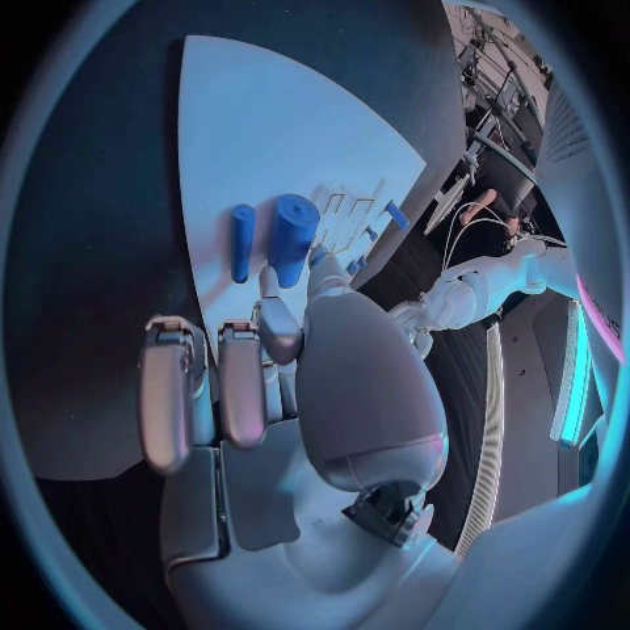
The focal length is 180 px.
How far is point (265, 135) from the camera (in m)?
0.078
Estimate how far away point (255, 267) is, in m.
0.155
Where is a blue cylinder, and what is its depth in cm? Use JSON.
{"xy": [295, 219], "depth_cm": 11.1}
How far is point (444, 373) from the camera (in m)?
1.182
